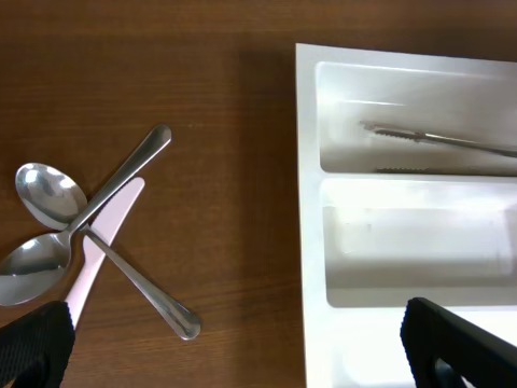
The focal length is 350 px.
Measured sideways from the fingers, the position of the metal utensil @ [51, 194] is six inches to the left.
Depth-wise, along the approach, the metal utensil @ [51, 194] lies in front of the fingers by seven inches.
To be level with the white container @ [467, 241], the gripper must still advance eight inches.
